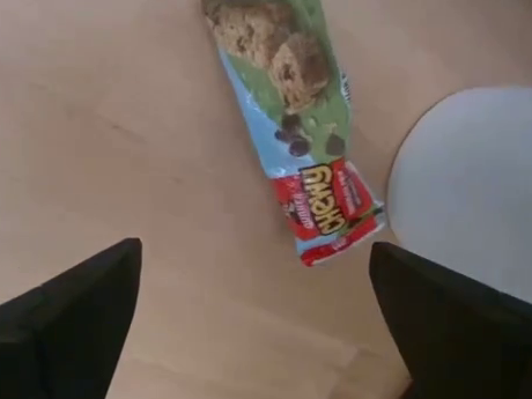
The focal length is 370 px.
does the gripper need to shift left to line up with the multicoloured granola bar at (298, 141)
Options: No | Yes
No

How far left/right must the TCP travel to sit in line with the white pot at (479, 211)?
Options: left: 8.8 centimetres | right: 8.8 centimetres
right: 8.8 centimetres

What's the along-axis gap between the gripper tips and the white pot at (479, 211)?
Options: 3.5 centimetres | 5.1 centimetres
3.5 centimetres

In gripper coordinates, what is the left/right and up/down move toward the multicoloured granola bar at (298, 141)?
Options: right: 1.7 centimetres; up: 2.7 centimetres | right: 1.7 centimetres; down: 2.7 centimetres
right: 1.7 centimetres; up: 2.7 centimetres

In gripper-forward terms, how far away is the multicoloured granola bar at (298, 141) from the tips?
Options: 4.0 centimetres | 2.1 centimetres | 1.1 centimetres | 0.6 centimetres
4.0 centimetres

